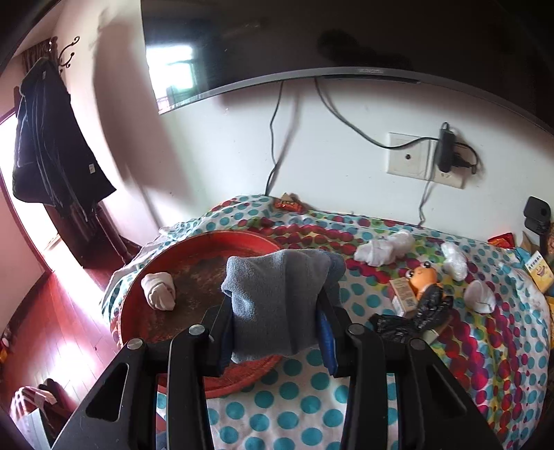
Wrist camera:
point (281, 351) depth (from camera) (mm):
93
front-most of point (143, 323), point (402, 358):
point (402, 358)
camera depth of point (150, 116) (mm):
569
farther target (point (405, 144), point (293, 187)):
point (293, 187)
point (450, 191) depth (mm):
329
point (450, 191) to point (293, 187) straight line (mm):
375
